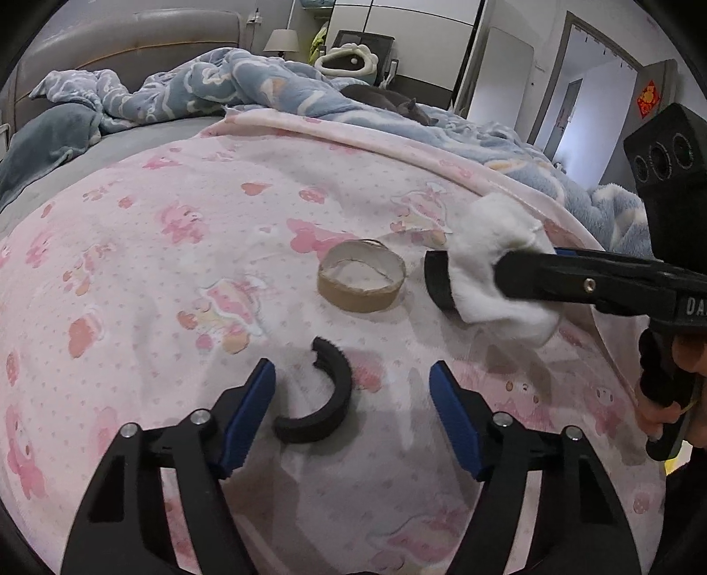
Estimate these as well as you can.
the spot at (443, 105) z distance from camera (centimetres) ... 147.8
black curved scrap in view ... yes
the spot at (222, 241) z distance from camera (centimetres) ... 18.1
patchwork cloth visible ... no
